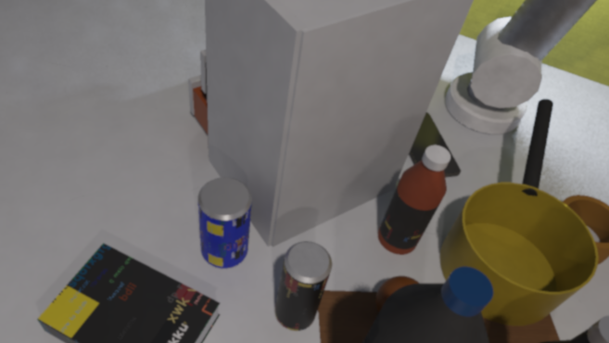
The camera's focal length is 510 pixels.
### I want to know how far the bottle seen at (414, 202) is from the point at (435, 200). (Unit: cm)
Approx. 2.5 centimeters

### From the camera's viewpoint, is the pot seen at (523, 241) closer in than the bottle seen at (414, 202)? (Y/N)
N

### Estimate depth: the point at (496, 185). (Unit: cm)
Approx. 71.9 centimeters

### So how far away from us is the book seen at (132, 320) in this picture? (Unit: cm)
Approx. 58.5 centimeters

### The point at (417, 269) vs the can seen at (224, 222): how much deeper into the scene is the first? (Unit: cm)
Approx. 12.8 centimeters

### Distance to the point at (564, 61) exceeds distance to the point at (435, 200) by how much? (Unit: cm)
Approx. 42.7 centimeters

